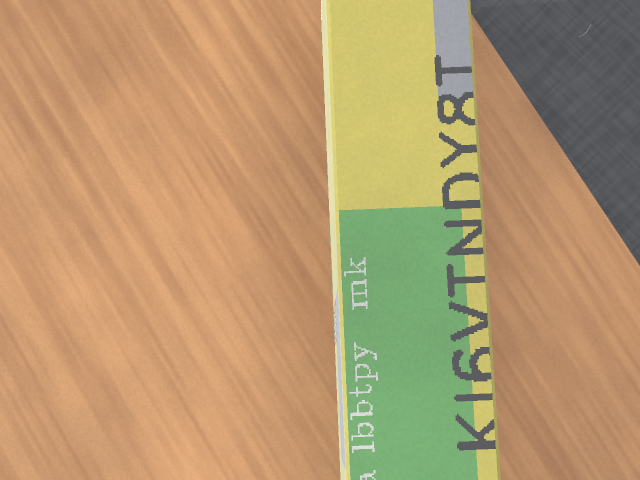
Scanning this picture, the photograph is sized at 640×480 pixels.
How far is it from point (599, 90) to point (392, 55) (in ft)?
0.397

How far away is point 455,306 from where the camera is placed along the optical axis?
0.778 ft

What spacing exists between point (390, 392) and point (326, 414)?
9.3 centimetres

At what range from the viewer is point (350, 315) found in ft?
0.777

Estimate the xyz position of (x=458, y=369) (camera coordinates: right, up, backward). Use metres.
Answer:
(0.031, -0.029, -0.235)

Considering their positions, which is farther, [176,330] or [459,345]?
[176,330]

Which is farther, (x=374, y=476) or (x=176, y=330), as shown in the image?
(x=176, y=330)

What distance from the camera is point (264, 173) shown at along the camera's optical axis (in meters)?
0.335

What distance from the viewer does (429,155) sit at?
0.242m

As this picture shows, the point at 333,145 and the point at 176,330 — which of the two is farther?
the point at 176,330

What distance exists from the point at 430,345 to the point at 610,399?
0.114 meters

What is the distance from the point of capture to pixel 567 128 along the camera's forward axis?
0.339m

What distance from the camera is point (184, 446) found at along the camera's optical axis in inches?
12.71

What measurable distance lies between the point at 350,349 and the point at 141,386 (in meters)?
0.112

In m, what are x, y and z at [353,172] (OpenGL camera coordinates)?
(0.008, 0.016, -0.242)

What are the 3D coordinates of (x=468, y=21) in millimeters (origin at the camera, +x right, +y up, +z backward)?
(35, 52, -247)

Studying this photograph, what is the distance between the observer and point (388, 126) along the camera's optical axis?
243 mm

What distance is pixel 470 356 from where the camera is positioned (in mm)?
236

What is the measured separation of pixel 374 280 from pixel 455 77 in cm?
5.2

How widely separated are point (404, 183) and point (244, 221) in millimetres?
102

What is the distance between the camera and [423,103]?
24.4 centimetres
